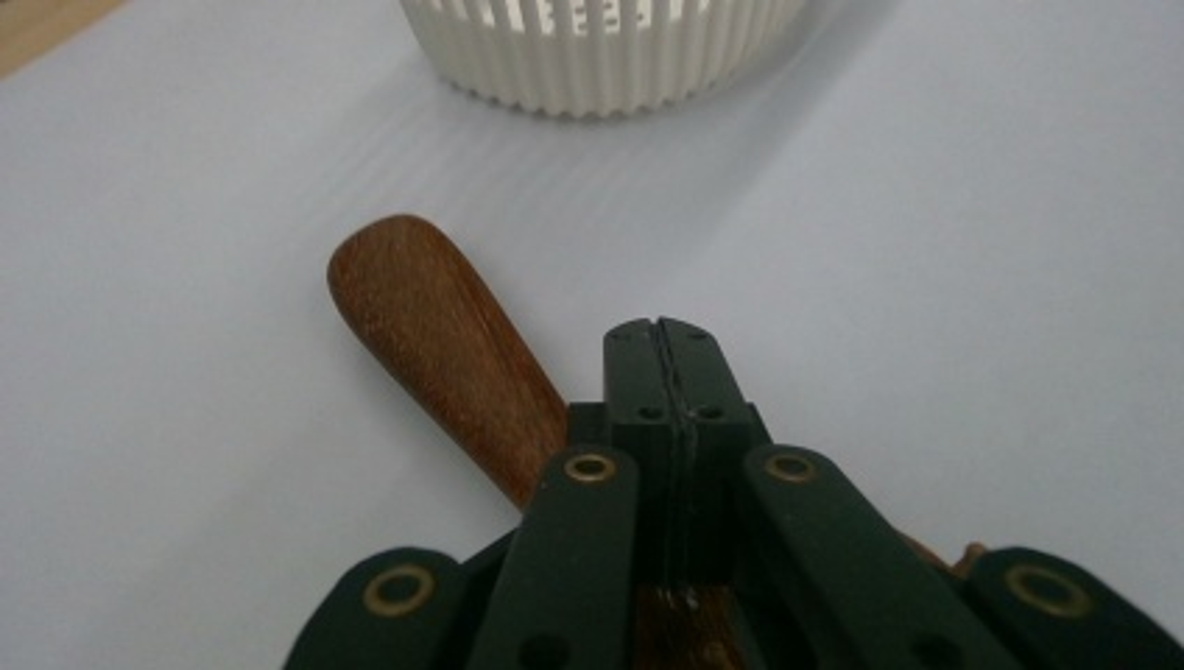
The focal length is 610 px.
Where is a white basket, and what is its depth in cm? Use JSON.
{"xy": [559, 57], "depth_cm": 15.6}
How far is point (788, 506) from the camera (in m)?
0.064
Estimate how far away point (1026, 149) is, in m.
0.161
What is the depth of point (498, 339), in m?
0.130
